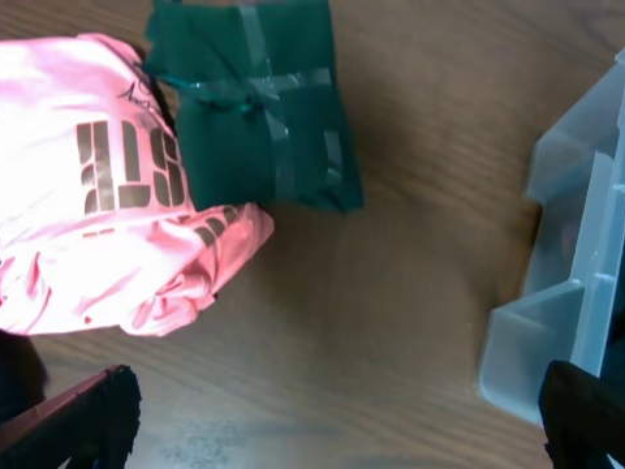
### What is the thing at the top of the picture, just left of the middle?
A folded piece of cloth.

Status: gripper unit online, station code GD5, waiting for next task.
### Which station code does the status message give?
The station code is GD5.

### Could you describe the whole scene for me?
A bunched pink garment with dark printed marks and a folded dark green cloth lie on a brown wood-grained surface. Part of a light blue plastic container shows at the right edge. Dark gripper fingers poke in at the two lower corners.

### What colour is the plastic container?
Pale, translucent blue.

### what's the real distance the pink shirt @ <93, 184> to the container @ <602, 262>
293 mm

